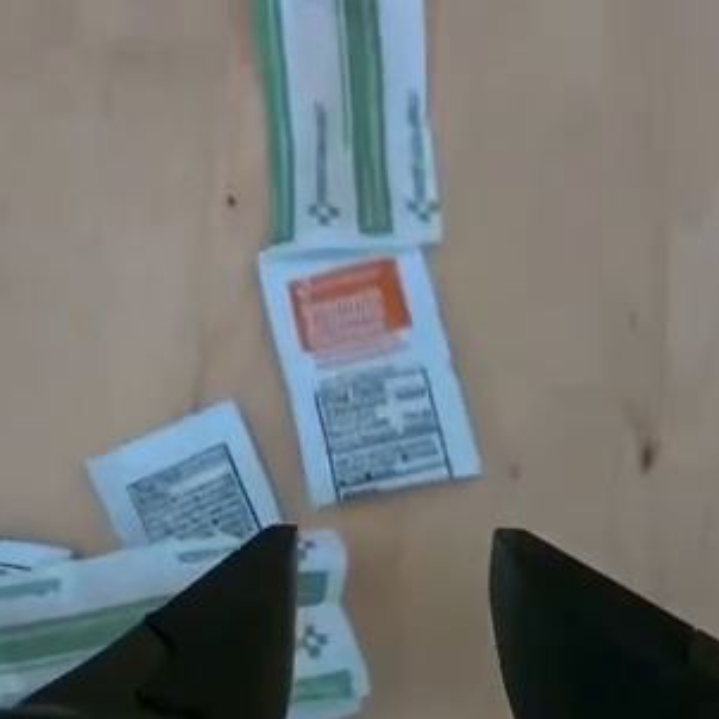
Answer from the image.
Which side edge of the image is the orange-printed packet @ <379, 410> not nearer to than the white packet @ <184, 484>, left or right?
=> left
Numbering the items starting from the image's right edge, which gets number 1, the white packet @ <184, 484> or the orange-printed packet @ <379, 410>?
=> the orange-printed packet
